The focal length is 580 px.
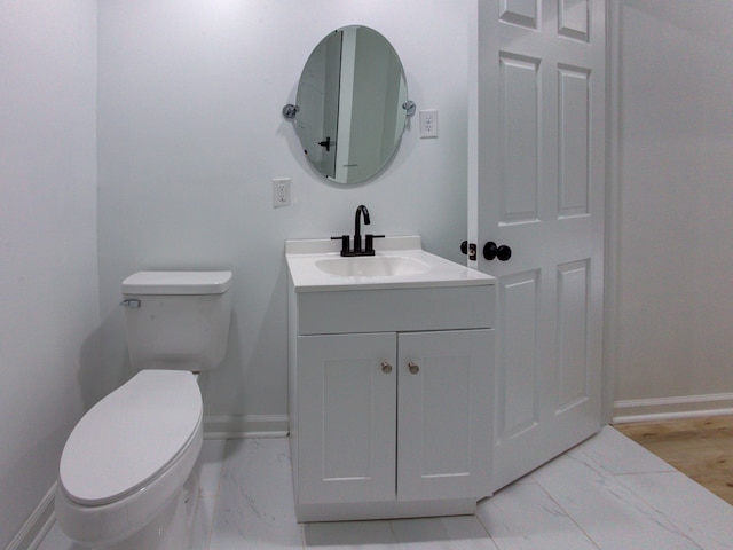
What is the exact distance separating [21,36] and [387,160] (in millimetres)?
1324

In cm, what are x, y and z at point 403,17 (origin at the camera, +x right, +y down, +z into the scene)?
(15, -104, 237)

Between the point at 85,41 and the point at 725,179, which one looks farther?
the point at 725,179

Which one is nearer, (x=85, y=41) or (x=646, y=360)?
(x=85, y=41)

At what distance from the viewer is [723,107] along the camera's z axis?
2.51 meters

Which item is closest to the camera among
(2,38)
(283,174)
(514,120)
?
(2,38)

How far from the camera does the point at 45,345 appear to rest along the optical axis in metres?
1.84

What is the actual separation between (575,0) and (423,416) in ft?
5.13

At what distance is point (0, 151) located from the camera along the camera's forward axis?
1551 mm

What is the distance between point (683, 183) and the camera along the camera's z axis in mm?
2512

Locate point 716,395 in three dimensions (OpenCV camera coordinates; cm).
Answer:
(157, 54, 263)

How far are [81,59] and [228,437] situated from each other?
1.57 meters

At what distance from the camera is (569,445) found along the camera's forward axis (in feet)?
7.51

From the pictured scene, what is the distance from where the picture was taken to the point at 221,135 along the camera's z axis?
234 centimetres

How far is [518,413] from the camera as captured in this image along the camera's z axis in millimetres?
2041

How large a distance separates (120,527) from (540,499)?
1.34m

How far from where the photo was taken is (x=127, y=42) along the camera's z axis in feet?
7.43

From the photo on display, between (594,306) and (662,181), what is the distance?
0.66 metres

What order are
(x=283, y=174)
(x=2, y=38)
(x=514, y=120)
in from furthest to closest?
(x=283, y=174)
(x=514, y=120)
(x=2, y=38)

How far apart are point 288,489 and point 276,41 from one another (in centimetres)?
170

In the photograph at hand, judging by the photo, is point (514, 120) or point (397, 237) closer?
point (514, 120)

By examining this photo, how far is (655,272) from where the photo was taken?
8.29 ft

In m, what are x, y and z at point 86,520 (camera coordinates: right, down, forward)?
(-0.57, 0.50, 1.19)
